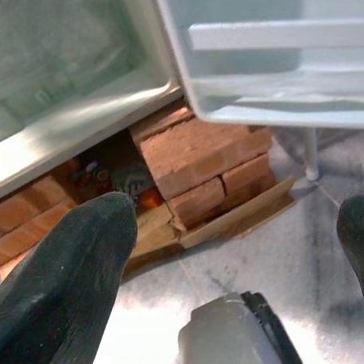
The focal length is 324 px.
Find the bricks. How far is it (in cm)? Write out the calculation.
Position in the image: (202, 159)
Edges: (193, 119), (220, 174)
Size in pixels = sqrt((220 - 193)**2 + (174 - 119)**2) = 61 px
Real size ~ 10.6 cm
Distance = focal length * real size / size in pixels = 324 * 10.6 / 61 = 56.3 cm
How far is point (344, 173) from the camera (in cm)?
69.3
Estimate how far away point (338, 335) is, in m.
0.536
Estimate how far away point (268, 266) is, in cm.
61.7
